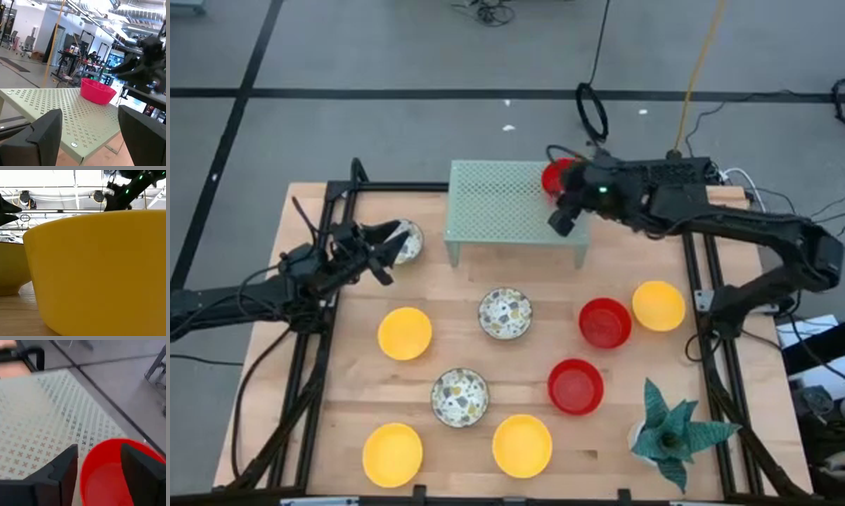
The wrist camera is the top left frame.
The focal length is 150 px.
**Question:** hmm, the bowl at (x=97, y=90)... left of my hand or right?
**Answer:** right

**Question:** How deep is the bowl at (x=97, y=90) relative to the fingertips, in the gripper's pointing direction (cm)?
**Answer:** 29.6 centimetres

